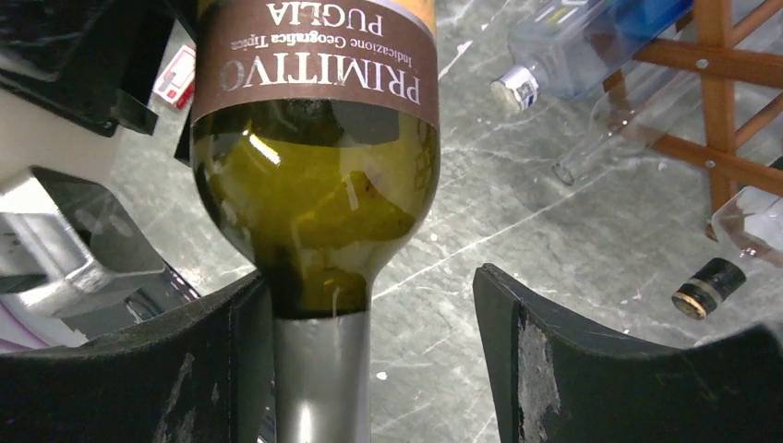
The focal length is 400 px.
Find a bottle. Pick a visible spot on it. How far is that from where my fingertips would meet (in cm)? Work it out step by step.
Where the fingertips would meet: at (383, 270), depth ≈ 14.9 cm
Bottle: at (317, 129), depth ≈ 10.0 cm
Ahead = object depth − fingertip depth = 10.0 − 14.9 = -4.9 cm
Right of the fingertips ≈ -1.5 cm
Down from the fingertips ≈ -4.1 cm
Total distance = √(ahead² + right² + down²) = √((-4.9)² + (-1.5)² + (-4.1)²) = 6.6 cm
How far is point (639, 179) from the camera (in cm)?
44.4
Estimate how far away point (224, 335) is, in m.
0.092
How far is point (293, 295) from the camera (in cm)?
11.2
